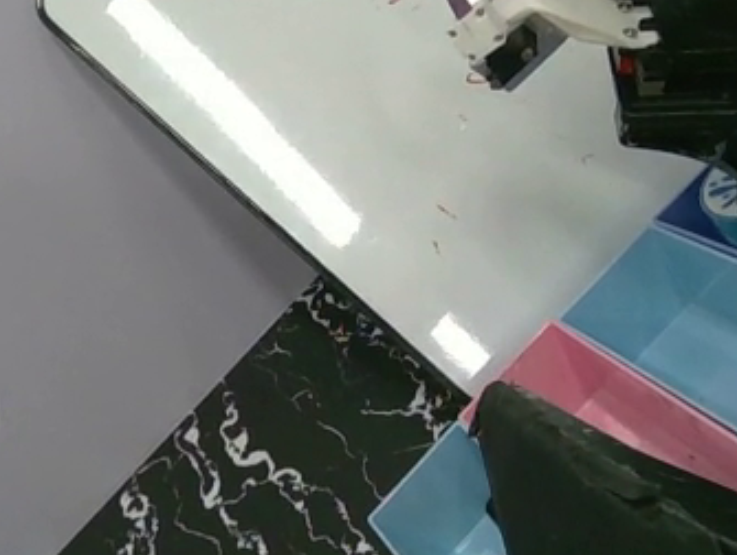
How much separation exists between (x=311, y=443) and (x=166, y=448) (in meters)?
0.16

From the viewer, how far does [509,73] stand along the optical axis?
0.38 metres

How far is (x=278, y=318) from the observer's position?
2.454 ft

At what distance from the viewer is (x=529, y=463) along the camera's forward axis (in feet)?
0.43

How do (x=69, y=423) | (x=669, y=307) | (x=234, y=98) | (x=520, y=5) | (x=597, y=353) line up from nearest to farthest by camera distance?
(x=520, y=5) < (x=597, y=353) < (x=669, y=307) < (x=234, y=98) < (x=69, y=423)

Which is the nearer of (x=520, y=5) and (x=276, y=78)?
(x=520, y=5)

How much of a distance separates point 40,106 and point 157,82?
10.0cm

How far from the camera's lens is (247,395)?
0.71 meters

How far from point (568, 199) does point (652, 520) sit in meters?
0.47

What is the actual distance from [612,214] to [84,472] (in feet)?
1.54

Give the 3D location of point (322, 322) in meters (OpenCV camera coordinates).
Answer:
(-0.040, 0.037, 0.710)

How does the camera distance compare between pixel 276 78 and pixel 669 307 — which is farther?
pixel 276 78

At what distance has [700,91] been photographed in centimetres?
35.6

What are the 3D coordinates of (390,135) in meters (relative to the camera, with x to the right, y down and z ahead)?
(0.012, -0.090, 0.553)

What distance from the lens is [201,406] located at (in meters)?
0.73

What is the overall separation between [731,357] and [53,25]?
464 millimetres

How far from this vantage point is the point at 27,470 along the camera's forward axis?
2.226 ft

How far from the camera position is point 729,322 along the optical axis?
50.3 cm

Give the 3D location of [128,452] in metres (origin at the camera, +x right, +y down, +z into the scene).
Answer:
(-0.208, 0.152, 0.722)

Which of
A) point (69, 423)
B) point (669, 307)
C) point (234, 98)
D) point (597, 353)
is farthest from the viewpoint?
point (69, 423)

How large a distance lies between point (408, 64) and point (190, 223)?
22.6 centimetres

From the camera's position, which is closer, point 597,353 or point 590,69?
point 597,353

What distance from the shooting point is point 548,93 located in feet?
1.82
